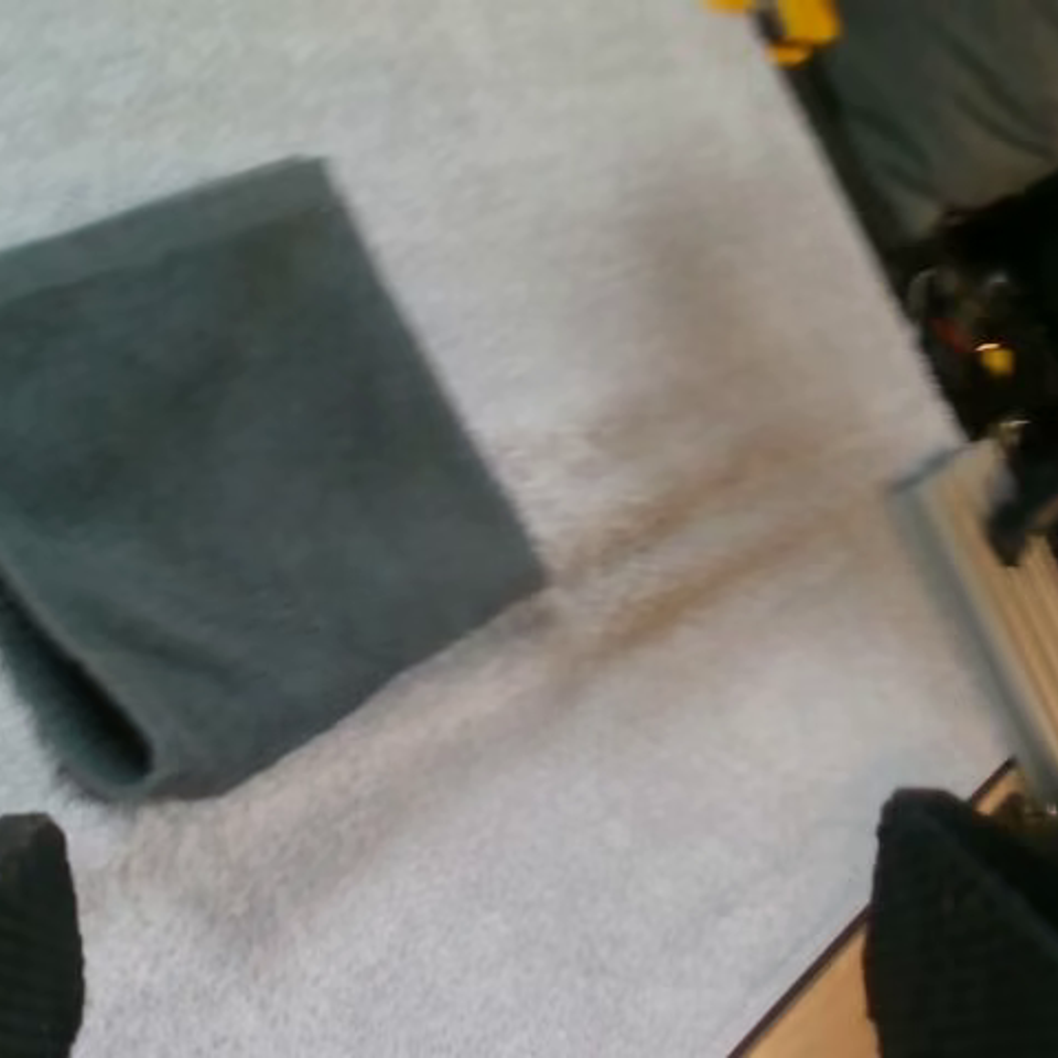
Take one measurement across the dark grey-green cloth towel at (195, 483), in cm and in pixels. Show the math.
Real span: about 14.3 cm
Opposite edges: (60, 237), (328, 724)
Span in pixels = sqrt((328 - 60)^2 + (724 - 237)^2) = 556 px
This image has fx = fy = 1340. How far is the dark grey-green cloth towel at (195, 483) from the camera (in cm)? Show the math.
Distance from the camera = focal length * real span / span in pixels = 1340 * 14.3 / 556 = 34.5 cm
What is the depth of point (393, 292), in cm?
42.0
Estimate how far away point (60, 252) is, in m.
0.35
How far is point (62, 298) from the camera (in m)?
0.34
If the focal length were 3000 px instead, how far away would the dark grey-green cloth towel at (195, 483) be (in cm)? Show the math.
Distance from the camera = focal length * real span / span in pixels = 3000 * 14.3 / 556 = 77.2 cm
